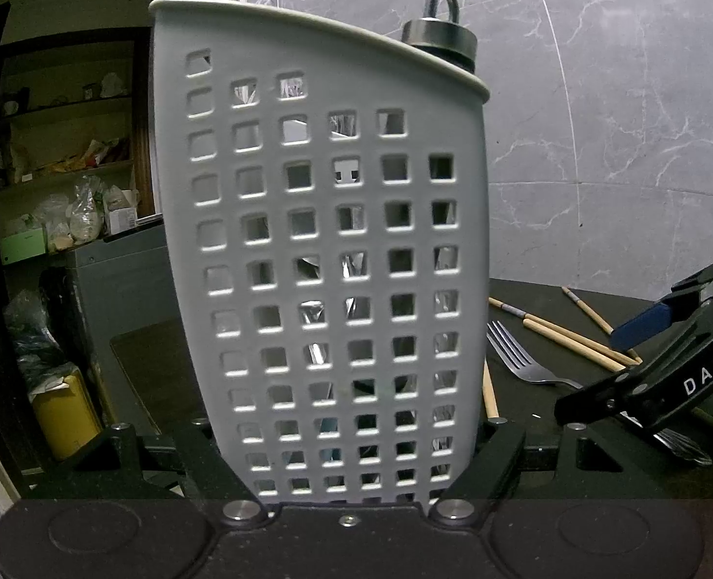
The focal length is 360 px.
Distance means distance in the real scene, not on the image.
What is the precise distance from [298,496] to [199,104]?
0.097 meters

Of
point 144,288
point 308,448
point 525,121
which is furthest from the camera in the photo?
point 144,288

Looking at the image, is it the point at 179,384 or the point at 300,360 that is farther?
the point at 179,384

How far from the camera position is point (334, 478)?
8.5 centimetres

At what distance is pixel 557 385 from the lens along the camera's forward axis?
0.204m

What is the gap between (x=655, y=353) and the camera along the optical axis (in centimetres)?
21.9

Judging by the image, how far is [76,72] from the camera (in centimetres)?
120.0

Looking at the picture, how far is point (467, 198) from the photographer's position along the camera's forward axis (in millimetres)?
70

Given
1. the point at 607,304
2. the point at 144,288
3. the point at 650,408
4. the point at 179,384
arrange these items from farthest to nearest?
the point at 144,288, the point at 607,304, the point at 179,384, the point at 650,408

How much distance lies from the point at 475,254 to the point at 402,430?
0.043 m

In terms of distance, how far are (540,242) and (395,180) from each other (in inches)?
18.41

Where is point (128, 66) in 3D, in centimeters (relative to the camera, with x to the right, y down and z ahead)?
(-118.7, -122.2, 139.3)

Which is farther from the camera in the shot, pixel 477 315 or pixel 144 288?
pixel 144 288

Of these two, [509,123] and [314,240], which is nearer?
[314,240]

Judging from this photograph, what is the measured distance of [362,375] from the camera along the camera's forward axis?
0.251 ft

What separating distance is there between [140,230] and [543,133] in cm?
97.7

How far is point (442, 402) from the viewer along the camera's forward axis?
0.080 metres

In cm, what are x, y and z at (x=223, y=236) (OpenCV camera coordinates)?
(-2.7, -1.1, 7.0)

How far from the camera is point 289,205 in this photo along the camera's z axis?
0.223ft

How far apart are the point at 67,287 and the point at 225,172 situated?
1316mm

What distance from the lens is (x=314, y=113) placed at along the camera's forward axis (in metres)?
0.064

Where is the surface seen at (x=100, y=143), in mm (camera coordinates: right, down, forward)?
(-1242, -748, 1369)

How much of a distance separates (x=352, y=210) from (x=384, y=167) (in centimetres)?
1.0
